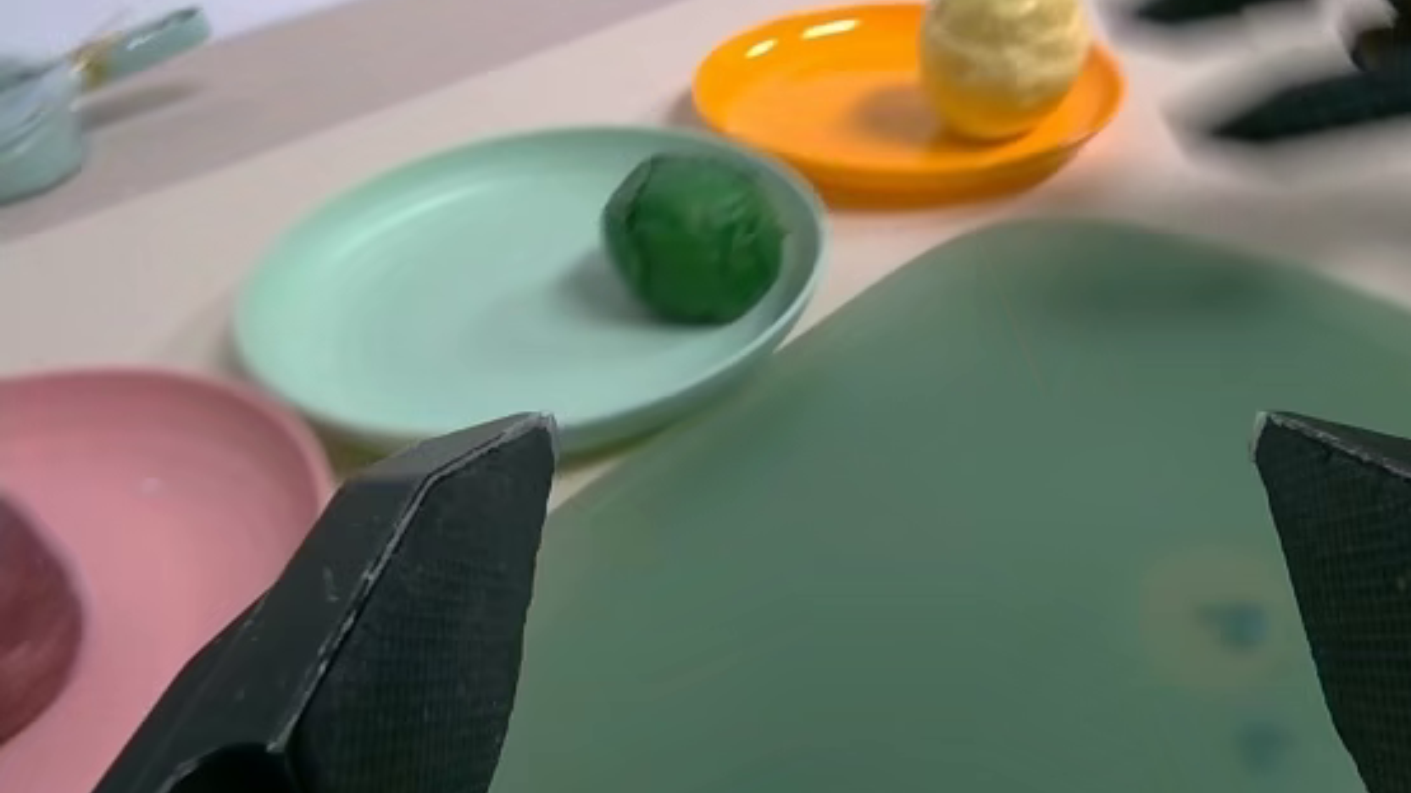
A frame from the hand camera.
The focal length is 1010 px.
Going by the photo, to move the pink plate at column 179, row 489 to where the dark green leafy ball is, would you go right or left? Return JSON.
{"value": "right"}
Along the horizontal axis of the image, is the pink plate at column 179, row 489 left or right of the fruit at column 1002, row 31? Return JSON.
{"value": "left"}
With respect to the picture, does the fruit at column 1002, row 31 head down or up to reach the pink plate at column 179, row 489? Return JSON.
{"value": "down"}
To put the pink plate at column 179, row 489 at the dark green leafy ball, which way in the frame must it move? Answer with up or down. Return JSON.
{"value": "up"}
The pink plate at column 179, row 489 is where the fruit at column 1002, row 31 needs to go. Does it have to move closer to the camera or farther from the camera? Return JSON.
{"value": "closer"}
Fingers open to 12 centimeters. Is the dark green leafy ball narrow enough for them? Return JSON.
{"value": true}
